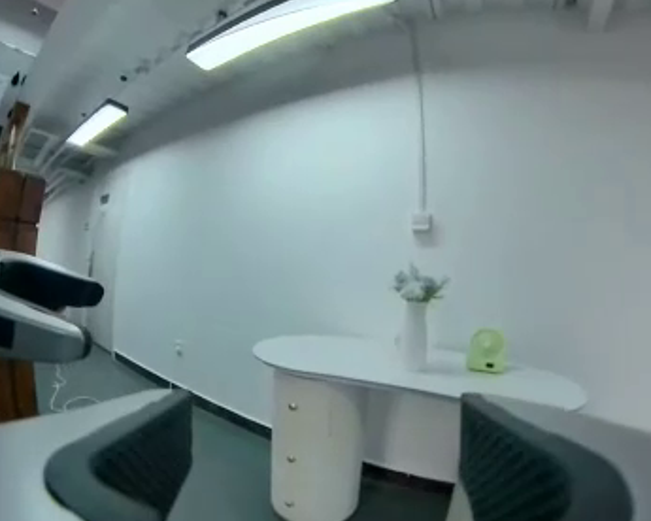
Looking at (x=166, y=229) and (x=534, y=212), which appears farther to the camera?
(x=166, y=229)

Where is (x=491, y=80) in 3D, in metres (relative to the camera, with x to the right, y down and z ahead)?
(0.886, -0.953, 1.231)

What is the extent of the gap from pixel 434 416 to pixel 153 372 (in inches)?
91.39

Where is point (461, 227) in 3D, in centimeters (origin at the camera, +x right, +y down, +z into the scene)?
(65.2, -15.5, 128.5)

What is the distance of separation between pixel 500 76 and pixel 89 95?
331.7 centimetres

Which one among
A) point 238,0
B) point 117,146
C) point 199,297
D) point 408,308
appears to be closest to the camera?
point 408,308

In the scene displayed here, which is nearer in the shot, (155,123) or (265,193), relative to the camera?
(265,193)

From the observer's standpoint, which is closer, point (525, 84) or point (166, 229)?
point (525, 84)

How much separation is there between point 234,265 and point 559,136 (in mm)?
2028

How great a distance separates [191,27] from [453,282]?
2.24m

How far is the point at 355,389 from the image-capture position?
3.358 feet

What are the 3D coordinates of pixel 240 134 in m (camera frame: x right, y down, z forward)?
(-0.638, -0.938, 1.976)

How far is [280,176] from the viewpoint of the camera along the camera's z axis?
1.78 metres

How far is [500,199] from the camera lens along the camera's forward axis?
1.21 meters

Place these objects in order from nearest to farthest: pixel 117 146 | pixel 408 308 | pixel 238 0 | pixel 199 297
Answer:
pixel 408 308, pixel 238 0, pixel 199 297, pixel 117 146

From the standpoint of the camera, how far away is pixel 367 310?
147.0 centimetres

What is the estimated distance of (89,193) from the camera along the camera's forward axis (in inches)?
129.65

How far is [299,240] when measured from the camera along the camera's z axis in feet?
5.52

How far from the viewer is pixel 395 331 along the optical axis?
139.6 centimetres

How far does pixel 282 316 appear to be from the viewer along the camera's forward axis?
5.568 ft

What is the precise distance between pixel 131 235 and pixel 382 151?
256.2cm

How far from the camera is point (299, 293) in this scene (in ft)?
5.43

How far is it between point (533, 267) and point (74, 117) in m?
4.18
